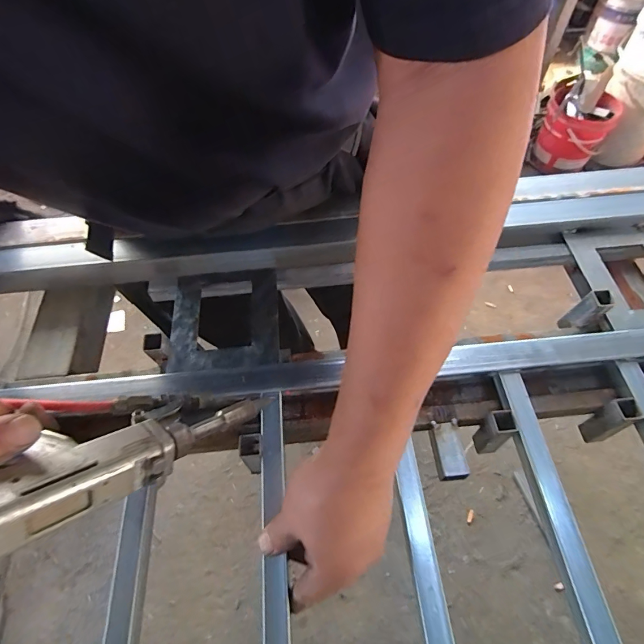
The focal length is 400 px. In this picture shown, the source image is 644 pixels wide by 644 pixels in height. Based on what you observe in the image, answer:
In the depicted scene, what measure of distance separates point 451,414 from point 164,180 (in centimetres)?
33.1

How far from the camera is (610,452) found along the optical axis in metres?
1.155

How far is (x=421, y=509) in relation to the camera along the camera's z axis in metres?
0.339

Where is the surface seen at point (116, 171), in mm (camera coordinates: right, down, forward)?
(-133, -97, 258)

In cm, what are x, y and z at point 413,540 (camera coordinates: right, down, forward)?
(7.6, 17.9, 32.9)

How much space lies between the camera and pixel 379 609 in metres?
0.964

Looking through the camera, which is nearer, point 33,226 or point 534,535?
point 33,226

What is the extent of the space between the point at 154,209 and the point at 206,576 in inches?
39.70

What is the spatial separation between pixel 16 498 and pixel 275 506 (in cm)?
19.2

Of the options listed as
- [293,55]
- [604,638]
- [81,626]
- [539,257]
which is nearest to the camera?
[293,55]

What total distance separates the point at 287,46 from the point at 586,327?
1.435ft

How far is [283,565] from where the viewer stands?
32.2cm

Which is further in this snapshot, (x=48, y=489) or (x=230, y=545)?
(x=230, y=545)

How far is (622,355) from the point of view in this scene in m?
0.406

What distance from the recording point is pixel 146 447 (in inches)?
10.78

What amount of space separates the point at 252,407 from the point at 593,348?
1.139 feet

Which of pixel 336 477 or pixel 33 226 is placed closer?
pixel 336 477

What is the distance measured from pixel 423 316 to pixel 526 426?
22.2cm

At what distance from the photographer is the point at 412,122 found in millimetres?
215

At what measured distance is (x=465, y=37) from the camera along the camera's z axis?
0.184 m

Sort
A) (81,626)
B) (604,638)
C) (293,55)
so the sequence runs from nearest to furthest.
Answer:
1. (293,55)
2. (604,638)
3. (81,626)

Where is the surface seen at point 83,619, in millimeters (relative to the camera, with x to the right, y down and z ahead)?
(-563, 704, 945)

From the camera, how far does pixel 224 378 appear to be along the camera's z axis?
0.406 m
